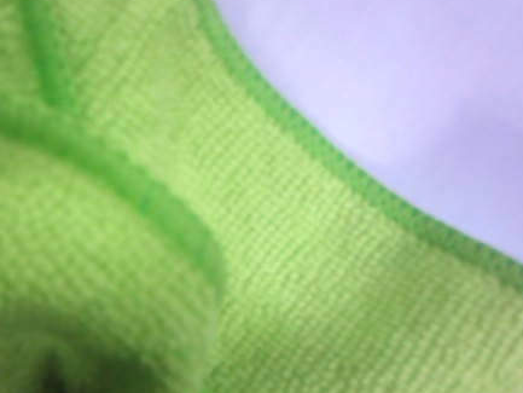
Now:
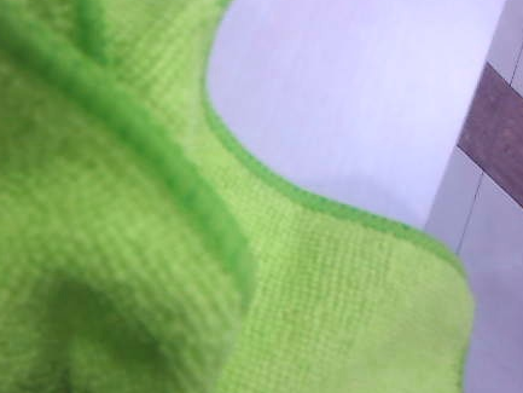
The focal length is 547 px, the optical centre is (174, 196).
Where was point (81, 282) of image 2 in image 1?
moved
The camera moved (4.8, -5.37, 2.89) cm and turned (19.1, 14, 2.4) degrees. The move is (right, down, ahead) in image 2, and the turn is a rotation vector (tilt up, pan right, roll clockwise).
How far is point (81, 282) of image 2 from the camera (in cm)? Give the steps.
Same point in image 1: it moved, so can't triangulate
Depth by eye ≈ 8.7 cm
